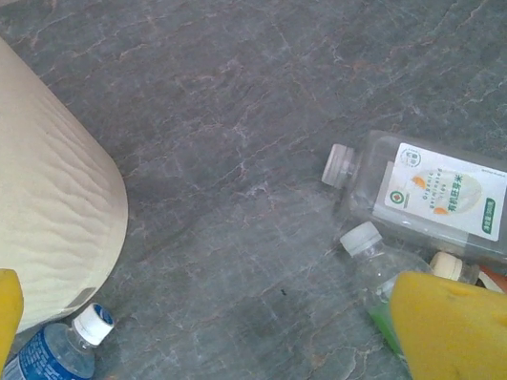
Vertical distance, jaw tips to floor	11 in
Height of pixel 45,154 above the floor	7 in
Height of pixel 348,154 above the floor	2 in
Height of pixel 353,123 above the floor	0 in
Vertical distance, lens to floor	15 in
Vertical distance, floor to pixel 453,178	2 in
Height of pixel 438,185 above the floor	2 in
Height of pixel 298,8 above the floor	0 in
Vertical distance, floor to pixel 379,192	2 in
